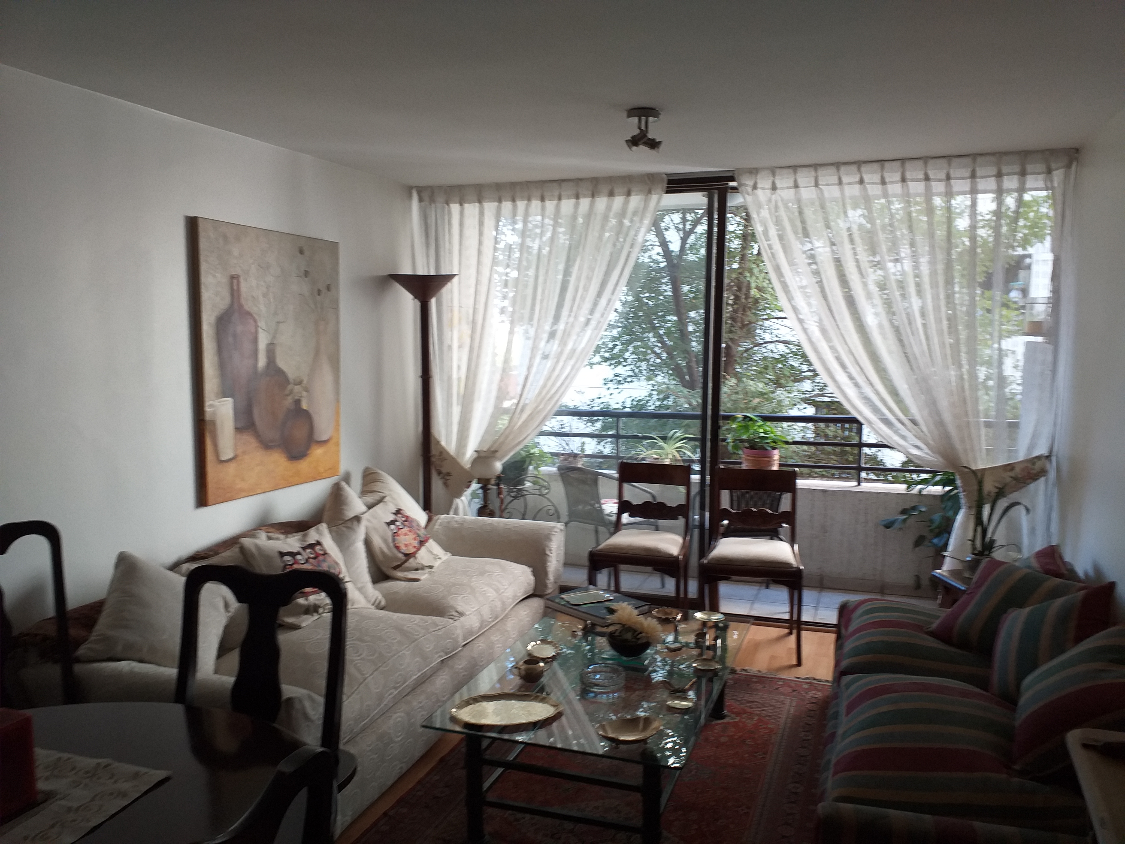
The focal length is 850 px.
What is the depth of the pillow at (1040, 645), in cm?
252.2
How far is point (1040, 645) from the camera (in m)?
2.45
